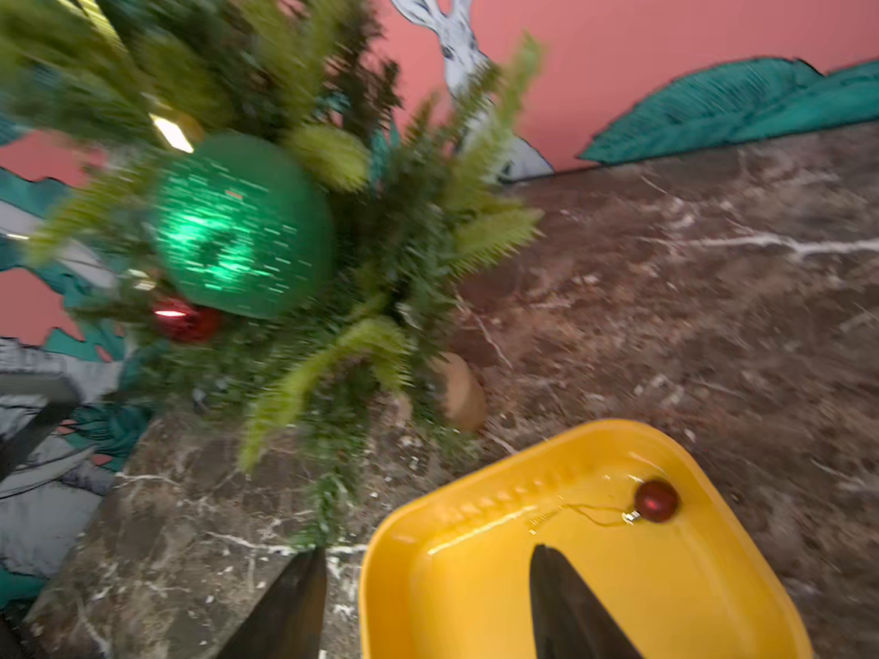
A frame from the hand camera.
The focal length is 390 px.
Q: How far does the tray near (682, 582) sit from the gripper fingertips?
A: That's about 0.265m.
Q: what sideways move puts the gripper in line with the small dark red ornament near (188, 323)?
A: 0.095m left to line up with the small dark red ornament near (188, 323).
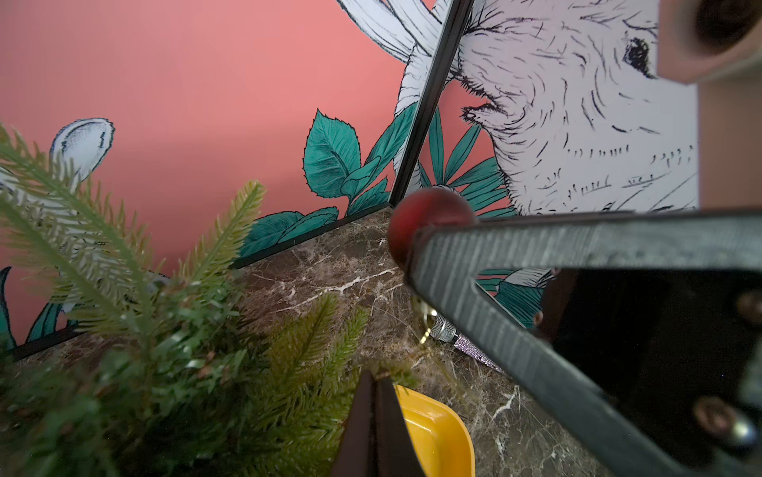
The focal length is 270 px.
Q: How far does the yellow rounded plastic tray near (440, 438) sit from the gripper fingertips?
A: That's about 0.393m.
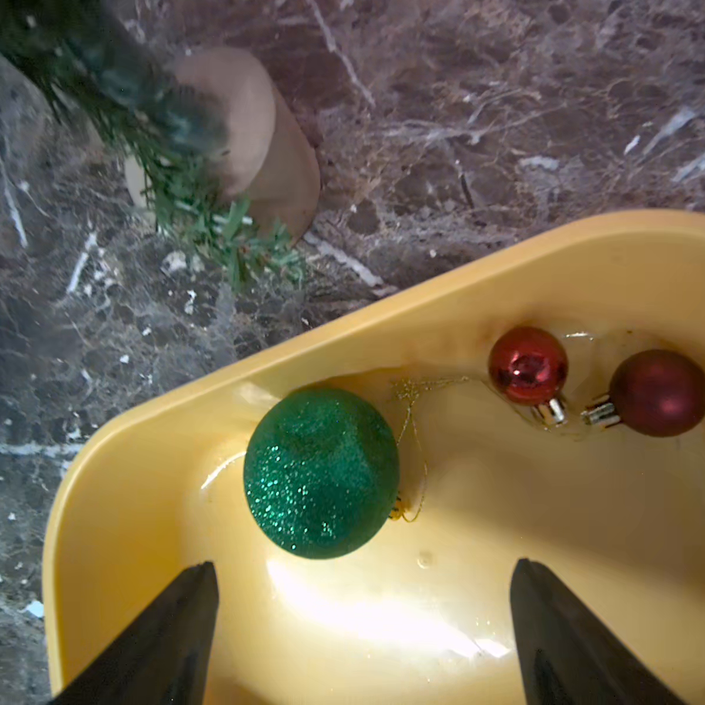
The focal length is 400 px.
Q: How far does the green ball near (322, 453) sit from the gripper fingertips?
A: That's about 0.042m.
